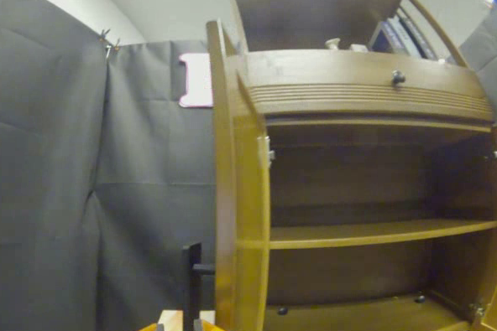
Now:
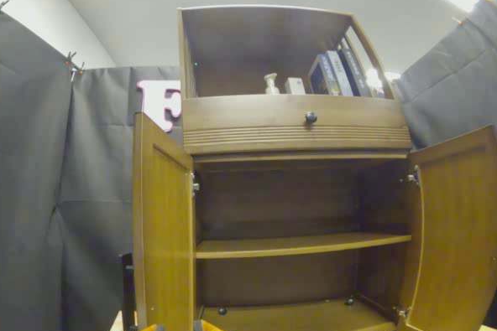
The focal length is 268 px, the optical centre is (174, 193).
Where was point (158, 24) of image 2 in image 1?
[193, 3]
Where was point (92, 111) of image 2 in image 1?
[132, 86]
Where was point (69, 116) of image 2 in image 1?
[106, 92]
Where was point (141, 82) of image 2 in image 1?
[183, 56]
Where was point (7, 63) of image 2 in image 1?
[40, 40]
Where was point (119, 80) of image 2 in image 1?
[159, 55]
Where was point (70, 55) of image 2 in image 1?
[104, 32]
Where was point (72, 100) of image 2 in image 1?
[109, 76]
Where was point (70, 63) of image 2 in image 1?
[104, 40]
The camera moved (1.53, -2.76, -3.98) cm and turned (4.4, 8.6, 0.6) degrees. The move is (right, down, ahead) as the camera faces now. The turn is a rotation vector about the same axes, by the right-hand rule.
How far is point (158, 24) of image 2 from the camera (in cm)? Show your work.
In image 1: (193, 3)
Lens distortion: too large to triangulate
Estimated depth: about 210.7 cm
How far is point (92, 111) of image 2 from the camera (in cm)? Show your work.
In image 1: (132, 86)
Lens distortion: too large to triangulate
Estimated depth: about 113.7 cm
